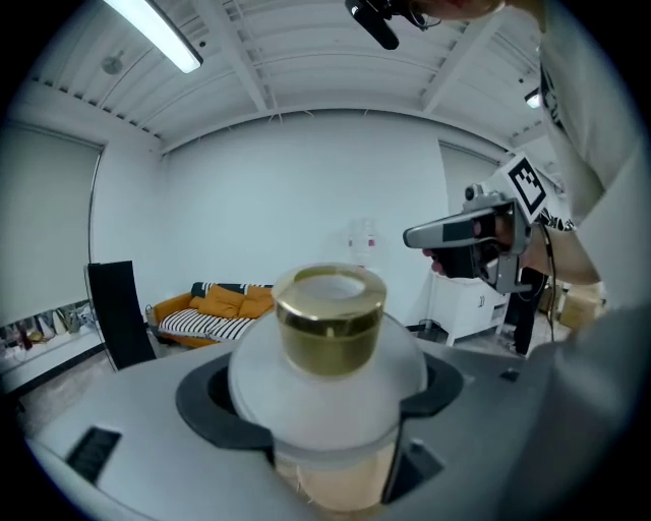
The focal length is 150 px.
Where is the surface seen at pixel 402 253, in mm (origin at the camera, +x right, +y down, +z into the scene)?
(883, -71, 1652)

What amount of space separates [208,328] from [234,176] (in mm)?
1763

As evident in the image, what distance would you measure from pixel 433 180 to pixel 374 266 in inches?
52.88

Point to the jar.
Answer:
(327,398)

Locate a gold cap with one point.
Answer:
(329, 304)

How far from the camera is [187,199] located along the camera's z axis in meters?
1.686

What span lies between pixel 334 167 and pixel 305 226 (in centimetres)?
75.3

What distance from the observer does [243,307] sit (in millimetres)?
1481

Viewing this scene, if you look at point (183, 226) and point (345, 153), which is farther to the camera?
point (183, 226)

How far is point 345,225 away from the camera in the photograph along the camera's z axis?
5.403 feet

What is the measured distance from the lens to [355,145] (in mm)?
1539

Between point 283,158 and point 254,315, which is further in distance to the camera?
point 283,158

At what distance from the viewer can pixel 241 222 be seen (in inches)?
66.59

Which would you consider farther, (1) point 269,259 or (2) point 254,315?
(1) point 269,259

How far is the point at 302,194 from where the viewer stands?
1630 mm

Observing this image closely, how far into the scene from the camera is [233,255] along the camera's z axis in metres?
1.738

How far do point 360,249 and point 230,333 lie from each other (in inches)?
55.26

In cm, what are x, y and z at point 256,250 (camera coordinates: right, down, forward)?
(-80.6, -10.9, 171.8)

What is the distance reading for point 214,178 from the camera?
5.396ft
